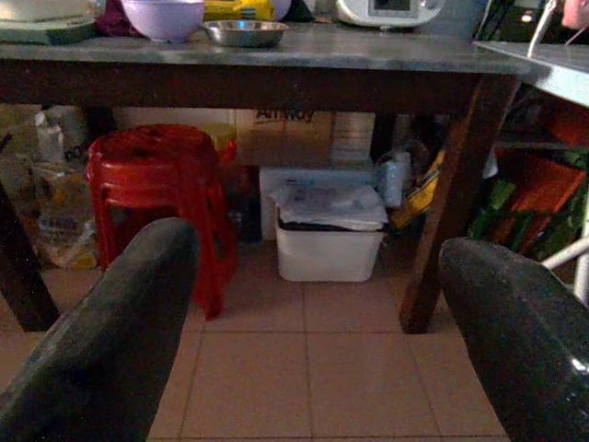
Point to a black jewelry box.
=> Can't see any black jewelry box
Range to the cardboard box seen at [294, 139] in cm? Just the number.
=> 116.7
